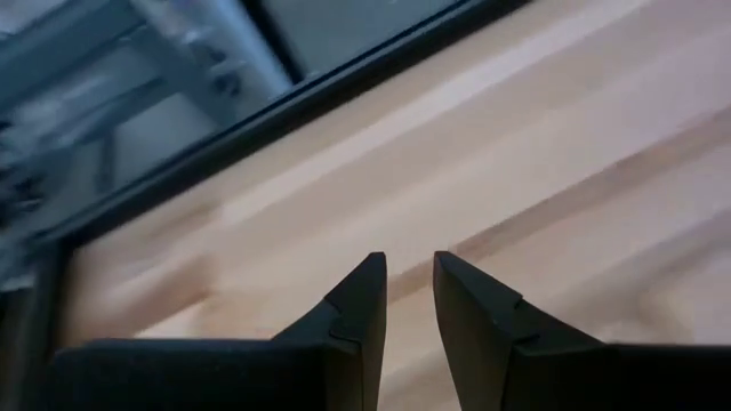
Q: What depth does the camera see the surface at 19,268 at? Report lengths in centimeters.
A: 27
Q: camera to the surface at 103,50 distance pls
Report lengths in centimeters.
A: 87
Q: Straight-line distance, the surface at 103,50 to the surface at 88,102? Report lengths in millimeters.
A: 274
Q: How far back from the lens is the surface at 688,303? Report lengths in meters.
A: 0.15
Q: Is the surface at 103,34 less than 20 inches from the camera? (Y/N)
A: N.
